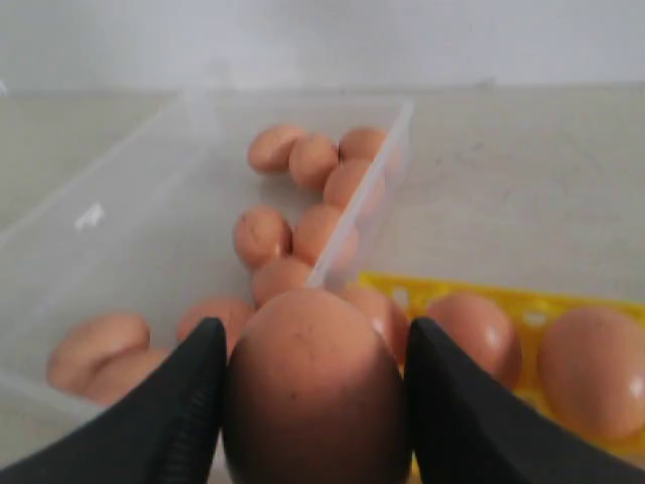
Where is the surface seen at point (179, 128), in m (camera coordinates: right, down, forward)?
(-0.140, -0.091, 0.494)

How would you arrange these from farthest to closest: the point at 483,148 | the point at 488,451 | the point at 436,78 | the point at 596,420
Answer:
the point at 436,78
the point at 483,148
the point at 596,420
the point at 488,451

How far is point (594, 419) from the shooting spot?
0.175 metres

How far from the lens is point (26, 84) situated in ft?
2.836

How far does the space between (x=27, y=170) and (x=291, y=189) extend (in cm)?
36.9

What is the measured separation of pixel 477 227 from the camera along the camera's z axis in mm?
355

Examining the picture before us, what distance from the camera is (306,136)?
41.7 cm

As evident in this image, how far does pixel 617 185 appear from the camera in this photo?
1.180 feet

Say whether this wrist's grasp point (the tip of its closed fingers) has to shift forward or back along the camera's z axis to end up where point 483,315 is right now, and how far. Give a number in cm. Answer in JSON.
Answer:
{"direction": "forward", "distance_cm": 8.8}

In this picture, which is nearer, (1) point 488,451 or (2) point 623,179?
(1) point 488,451

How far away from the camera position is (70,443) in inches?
2.71

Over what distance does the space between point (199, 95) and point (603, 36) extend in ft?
1.274

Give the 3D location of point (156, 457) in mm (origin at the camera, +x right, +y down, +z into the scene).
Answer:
(-22, 32, 67)

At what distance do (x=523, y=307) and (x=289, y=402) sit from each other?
177 mm

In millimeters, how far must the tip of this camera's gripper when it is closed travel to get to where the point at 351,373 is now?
26

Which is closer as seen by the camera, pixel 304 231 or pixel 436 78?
pixel 304 231

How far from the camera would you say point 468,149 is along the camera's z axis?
1.445ft

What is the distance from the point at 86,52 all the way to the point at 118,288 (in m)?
0.525

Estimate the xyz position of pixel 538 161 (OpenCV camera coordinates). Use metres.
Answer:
(0.175, -0.047, 0.403)

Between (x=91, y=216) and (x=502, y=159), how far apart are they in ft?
1.120

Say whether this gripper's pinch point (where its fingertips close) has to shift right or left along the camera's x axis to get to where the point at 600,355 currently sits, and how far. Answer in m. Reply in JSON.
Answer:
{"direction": "right", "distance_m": 0.101}

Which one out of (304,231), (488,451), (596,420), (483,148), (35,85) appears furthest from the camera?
(35,85)

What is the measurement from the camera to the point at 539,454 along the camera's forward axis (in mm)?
68

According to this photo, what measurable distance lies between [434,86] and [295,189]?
0.220 metres

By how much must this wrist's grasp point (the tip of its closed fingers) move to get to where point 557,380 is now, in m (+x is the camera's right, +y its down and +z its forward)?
(0.089, 0.028, 0.068)

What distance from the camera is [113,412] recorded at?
0.077m

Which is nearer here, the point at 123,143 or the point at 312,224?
the point at 312,224
